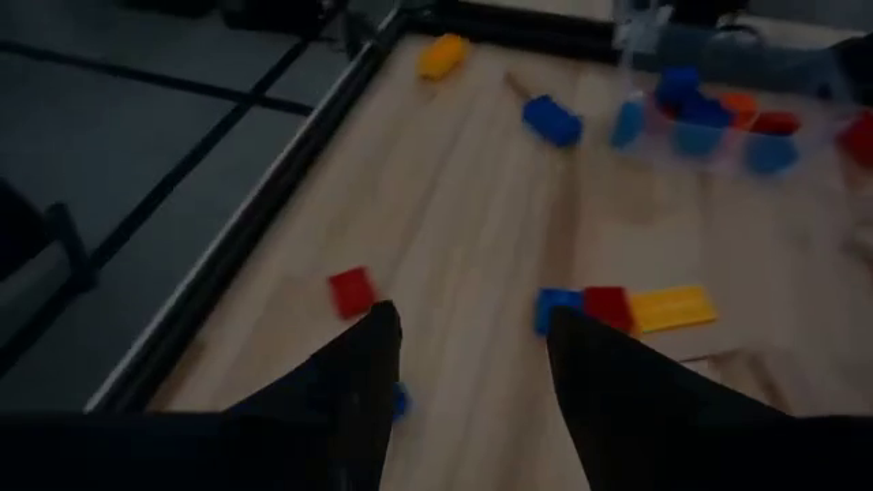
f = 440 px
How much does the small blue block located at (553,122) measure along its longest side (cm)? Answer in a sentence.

The length of the small blue block located at (553,122) is about 7.3 cm.

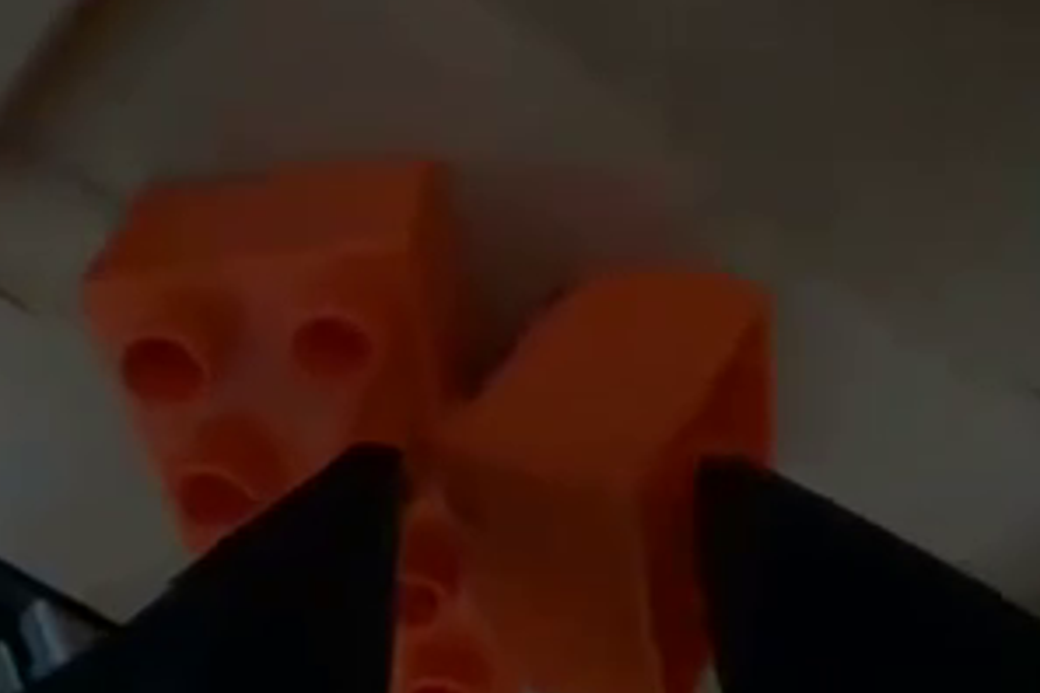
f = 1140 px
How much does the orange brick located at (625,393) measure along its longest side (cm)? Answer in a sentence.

The length of the orange brick located at (625,393) is about 4.3 cm.

